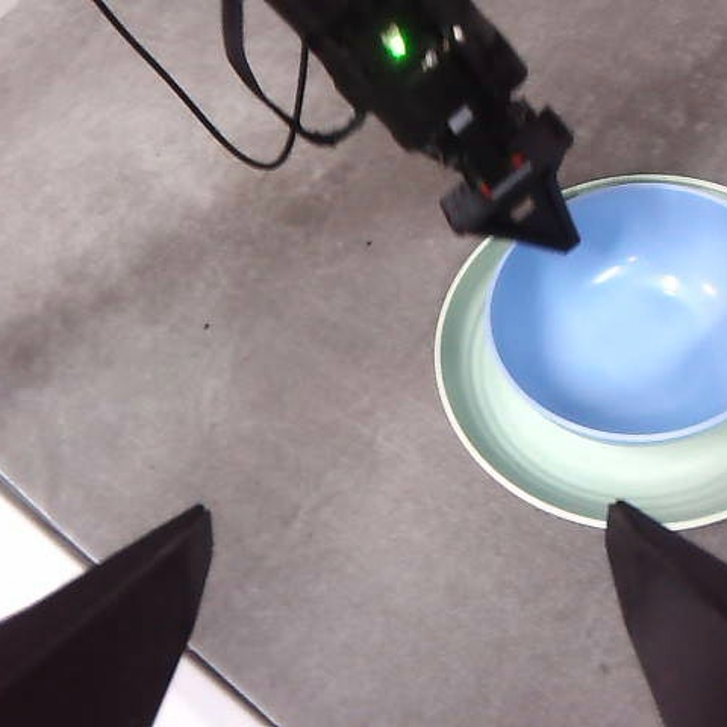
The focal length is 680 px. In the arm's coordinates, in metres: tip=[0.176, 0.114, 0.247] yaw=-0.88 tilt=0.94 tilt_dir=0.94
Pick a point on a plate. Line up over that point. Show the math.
Plate: at (670, 477)
Spot straight below the gripper: (565, 672)
Gap right in the image: about 0.060 m
Gap up in the image: about 0.084 m
Image right, in the arm's axes = (cos(yaw), sin(yaw)) = (cos(-0.88), sin(-0.88)) = (0.637, -0.771)
Image up, in the arm's axes = (-sin(yaw), cos(yaw)) = (0.771, 0.637)
Move = gap right * image right + gap up * image up = 0.060 * (0.637, -0.771) + 0.084 * (0.771, 0.637) = (0.103, 0.007) m
Goal = tip + move = (0.176, 0.114) + (0.103, 0.007) = (0.279, 0.121) m
Distance to move = sqrt(0.103^2 + 0.007^2) = 0.103 m
Lined up to begin with (within 0.02 m)? 0.103 >= 0.02, so no
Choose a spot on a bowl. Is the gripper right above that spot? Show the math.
Bowl: at (647, 311)
Spot straight below the gripper: (565, 672)
Gap right in the image: about 0.065 m
Gap up in the image: about 0.179 m
Image right, in the arm's axes = (cos(yaw), sin(yaw)) = (cos(-0.88), sin(-0.88)) = (0.637, -0.771)
Image up, in the arm's axes = (-sin(yaw), cos(yaw)) = (0.771, 0.637)
Move = gap right * image right + gap up * image up = 0.065 * (0.637, -0.771) + 0.179 * (0.771, 0.637) = (0.179, 0.064) m
Goal = tip + move = (0.176, 0.114) + (0.179, 0.064) = (0.355, 0.178) m
Distance to move = sqrt(0.179^2 + 0.064^2) = 0.190 m
Lined up (within 0.02 m)? 0.190 >= 0.02, so no
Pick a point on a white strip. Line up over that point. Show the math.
White strip: at (3, 592)
Spot straight below the gripper: (565, 672)
Gap right in the image: about -0.323 m
Gap up in the image: about 0.048 m
Image right, in the arm's axes = (cos(yaw), sin(yaw)) = (cos(-0.88), sin(-0.88)) = (0.637, -0.771)
Image up, in the arm's axes = (-sin(yaw), cos(yaw)) = (0.771, 0.637)
Move = gap right * image right + gap up * image up = -0.323 * (0.637, -0.771) + 0.048 * (0.771, 0.637) = (-0.169, 0.280) m
Goal = tip + move = (0.176, 0.114) + (-0.169, 0.280) = (0.007, 0.394) m
Distance to move = sqrt((-0.169)^2 + 0.280^2) = 0.327 m
Lined up to begin with (within 0.02 m)? 0.327 >= 0.02, so no
